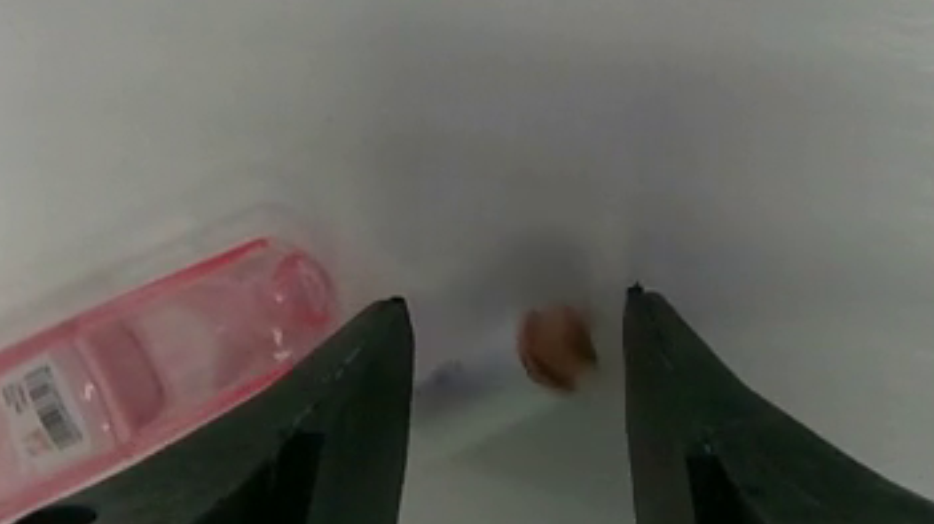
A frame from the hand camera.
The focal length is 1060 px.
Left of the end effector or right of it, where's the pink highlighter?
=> Left
